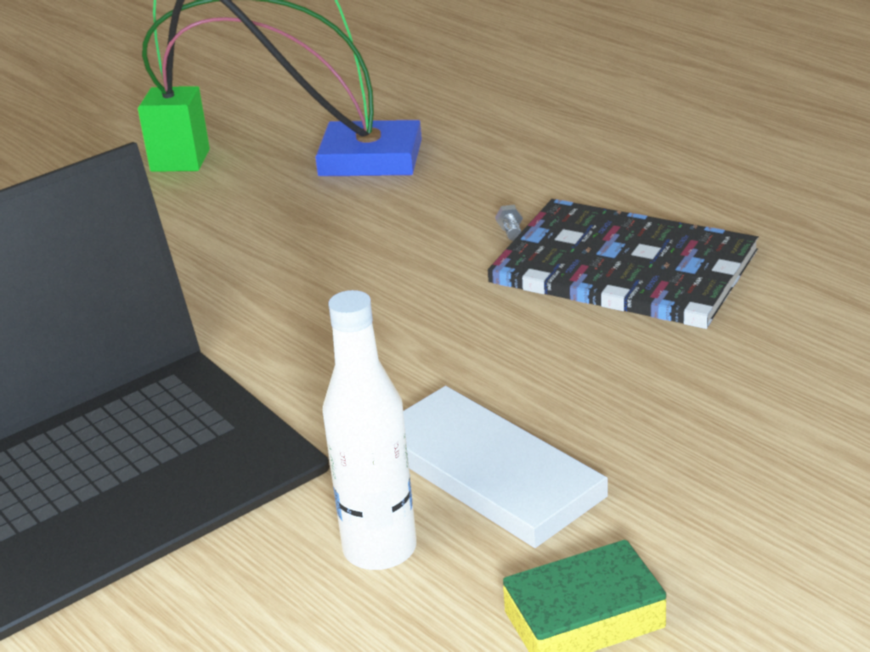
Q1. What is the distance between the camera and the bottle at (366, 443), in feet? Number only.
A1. 3.6

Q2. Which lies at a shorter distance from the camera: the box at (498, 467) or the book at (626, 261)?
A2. box

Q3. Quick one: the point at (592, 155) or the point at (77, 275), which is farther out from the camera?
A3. point at (592, 155)

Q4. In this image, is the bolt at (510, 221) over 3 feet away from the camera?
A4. yes

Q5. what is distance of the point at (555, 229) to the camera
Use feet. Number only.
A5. 5.1

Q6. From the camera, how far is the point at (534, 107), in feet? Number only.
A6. 6.1

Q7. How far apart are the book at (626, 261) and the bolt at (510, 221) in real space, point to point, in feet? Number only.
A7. 0.5

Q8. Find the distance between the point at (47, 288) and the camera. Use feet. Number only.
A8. 4.4

